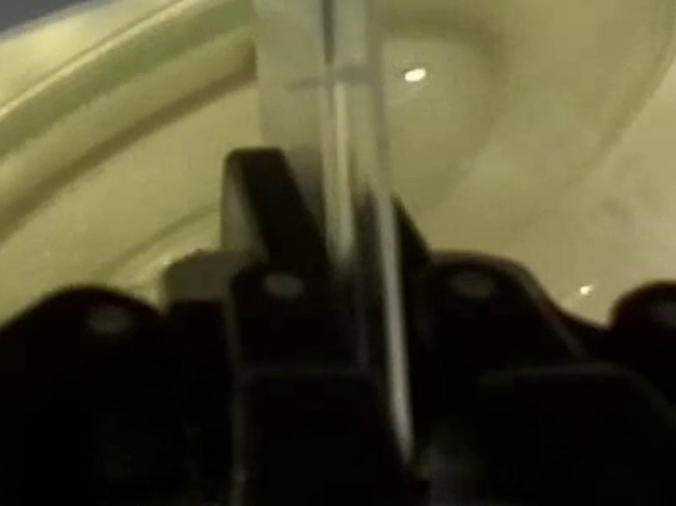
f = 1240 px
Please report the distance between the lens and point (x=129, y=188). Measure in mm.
about 255 mm
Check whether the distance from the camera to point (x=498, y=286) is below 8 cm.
no
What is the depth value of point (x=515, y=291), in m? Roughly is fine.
about 0.14 m
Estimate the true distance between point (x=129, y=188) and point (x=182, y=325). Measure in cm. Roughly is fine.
about 13 cm
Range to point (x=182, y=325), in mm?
about 130 mm
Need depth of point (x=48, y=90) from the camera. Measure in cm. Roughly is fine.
about 19 cm
